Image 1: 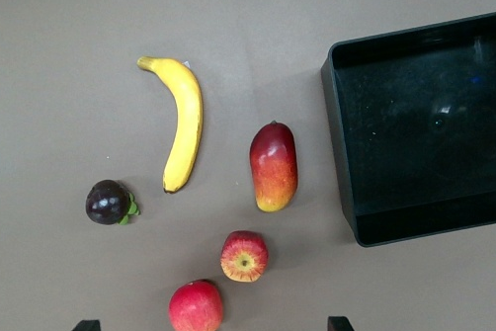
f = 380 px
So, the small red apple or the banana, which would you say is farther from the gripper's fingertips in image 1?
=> the banana
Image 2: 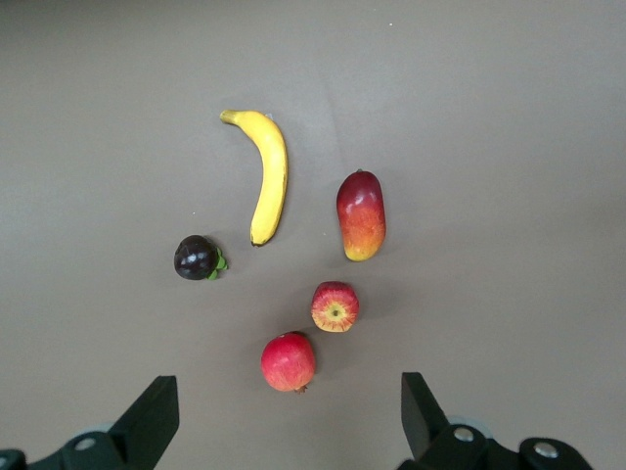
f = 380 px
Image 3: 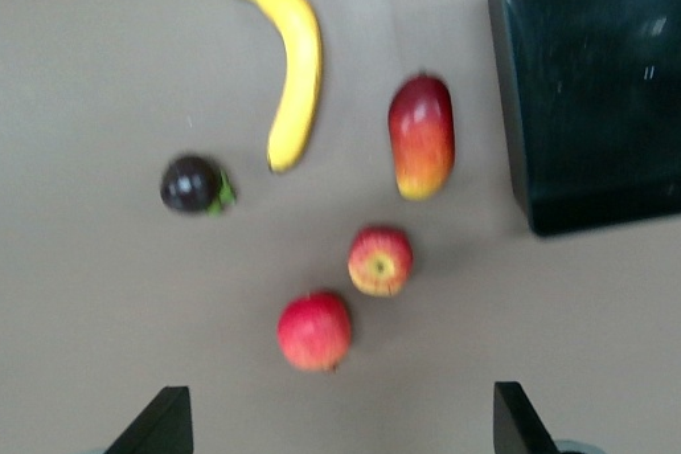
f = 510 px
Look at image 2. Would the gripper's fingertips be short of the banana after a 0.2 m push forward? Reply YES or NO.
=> YES
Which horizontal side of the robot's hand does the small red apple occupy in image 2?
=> right
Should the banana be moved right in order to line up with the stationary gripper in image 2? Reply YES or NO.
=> YES
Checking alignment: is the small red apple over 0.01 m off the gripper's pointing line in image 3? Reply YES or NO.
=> YES
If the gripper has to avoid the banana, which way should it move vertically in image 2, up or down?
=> down
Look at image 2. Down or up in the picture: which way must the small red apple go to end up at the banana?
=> up
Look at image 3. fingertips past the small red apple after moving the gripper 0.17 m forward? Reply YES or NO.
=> NO
